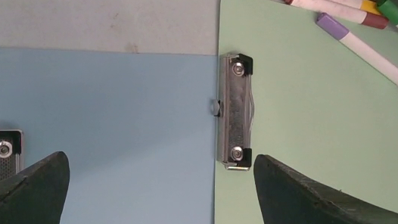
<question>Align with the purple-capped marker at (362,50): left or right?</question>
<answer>The purple-capped marker at (362,50)? right.</answer>
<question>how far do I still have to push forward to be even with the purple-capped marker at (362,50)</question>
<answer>17.8 cm forward.</answer>
